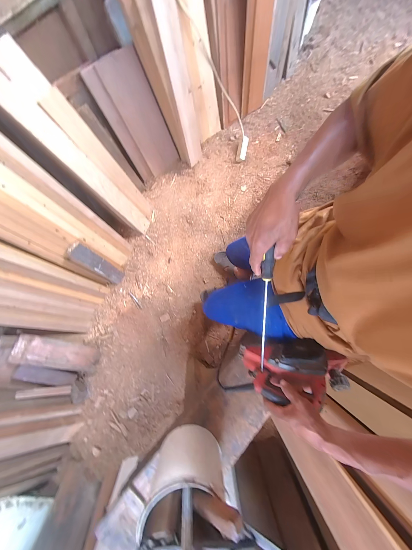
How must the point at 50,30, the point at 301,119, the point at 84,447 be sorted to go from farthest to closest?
the point at 301,119, the point at 84,447, the point at 50,30

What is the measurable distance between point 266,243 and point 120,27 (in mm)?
1271

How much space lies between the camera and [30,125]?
0.685 meters

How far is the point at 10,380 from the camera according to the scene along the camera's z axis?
0.903m

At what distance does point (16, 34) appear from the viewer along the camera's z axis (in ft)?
2.416

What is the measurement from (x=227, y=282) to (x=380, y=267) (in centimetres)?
100.1

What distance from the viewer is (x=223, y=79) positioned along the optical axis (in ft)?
3.621

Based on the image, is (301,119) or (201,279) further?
(301,119)

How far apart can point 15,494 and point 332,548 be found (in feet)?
4.247

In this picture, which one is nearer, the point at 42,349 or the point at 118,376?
the point at 42,349

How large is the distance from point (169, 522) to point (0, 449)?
850mm

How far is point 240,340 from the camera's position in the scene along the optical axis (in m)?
0.676

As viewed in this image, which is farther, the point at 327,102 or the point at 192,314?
the point at 327,102

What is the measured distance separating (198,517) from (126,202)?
3.904 feet

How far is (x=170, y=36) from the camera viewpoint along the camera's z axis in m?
0.807

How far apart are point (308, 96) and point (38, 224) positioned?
2.009m

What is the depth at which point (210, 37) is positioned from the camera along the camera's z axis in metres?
0.935

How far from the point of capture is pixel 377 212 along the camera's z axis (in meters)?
0.228

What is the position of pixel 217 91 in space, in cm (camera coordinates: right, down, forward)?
(7.2, -111.9, 118.9)

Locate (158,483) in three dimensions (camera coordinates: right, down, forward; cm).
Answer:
(-9.5, 42.0, 39.2)

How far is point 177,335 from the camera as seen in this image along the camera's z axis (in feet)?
3.808

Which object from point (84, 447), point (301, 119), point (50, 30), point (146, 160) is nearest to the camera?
point (50, 30)

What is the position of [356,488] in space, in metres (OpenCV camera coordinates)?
(0.418, 0.594, 0.542)
